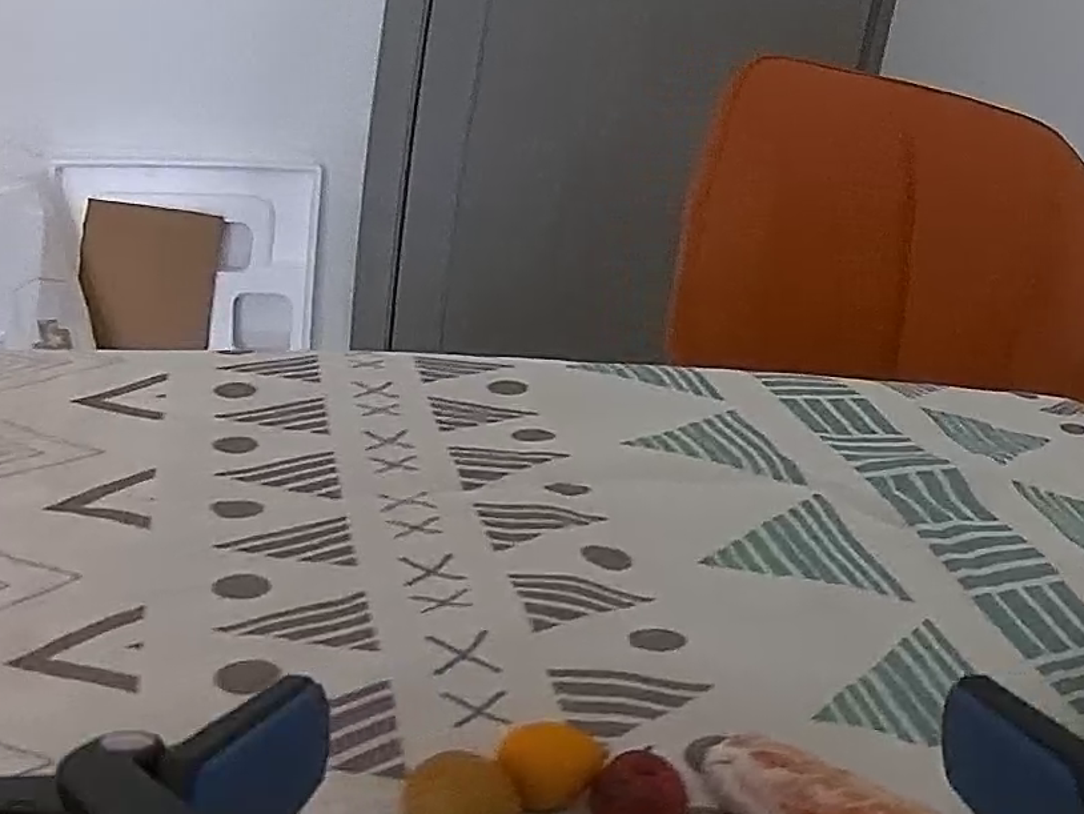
Turn this photo 90° to the right: does the yellow-brown fruit @ (460, 802) end up below or above the red fruit @ (635, 796)?

Above

Which of the red fruit @ (635, 796) or the yellow-brown fruit @ (460, 802) could be slid left, as the camera sees it, without getting any closer to the other?

The yellow-brown fruit

